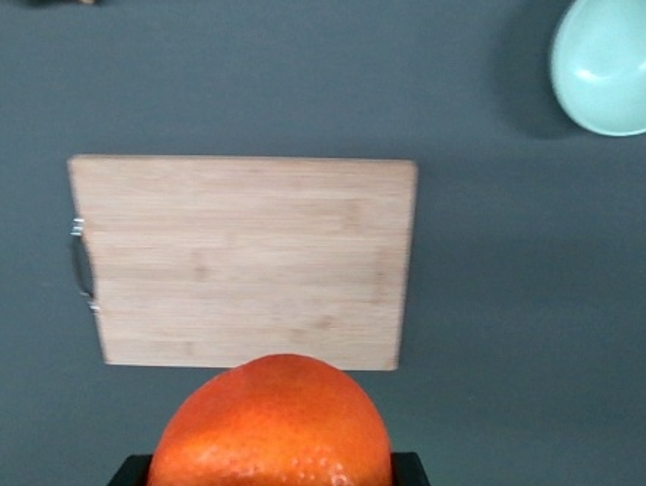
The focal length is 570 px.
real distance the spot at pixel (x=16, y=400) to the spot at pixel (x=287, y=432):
66.0 cm.
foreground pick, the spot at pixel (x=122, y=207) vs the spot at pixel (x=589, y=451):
The spot at pixel (x=122, y=207).
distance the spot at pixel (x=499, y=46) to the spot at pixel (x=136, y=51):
32.4 cm.
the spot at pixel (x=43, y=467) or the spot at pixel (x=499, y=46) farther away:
The spot at pixel (x=43, y=467).
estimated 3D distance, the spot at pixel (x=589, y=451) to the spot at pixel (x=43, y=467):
70.1 cm.
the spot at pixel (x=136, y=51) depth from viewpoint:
51.7 cm.
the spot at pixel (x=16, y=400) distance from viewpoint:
66.0 cm.
